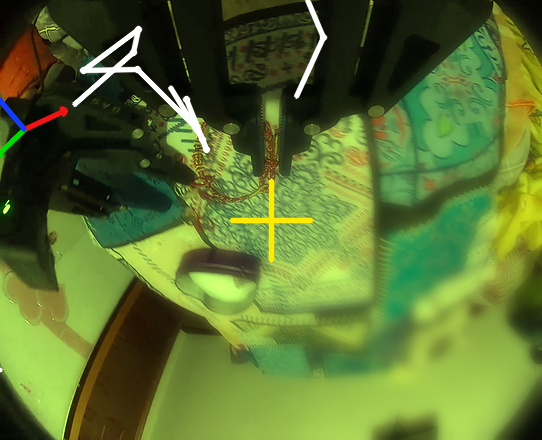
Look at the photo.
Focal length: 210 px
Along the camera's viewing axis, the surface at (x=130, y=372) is 1142 millimeters out.
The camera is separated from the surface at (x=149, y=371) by 1329 millimeters.
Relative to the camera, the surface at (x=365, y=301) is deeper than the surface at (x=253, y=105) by 176 millimeters.
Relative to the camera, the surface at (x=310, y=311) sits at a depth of 276 millimeters.
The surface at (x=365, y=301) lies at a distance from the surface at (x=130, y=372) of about 2034 millimeters.
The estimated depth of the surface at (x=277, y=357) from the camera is 614 millimeters.
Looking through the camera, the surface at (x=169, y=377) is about 1485 millimeters away.
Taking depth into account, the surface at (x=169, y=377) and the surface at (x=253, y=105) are 2384 millimeters apart.
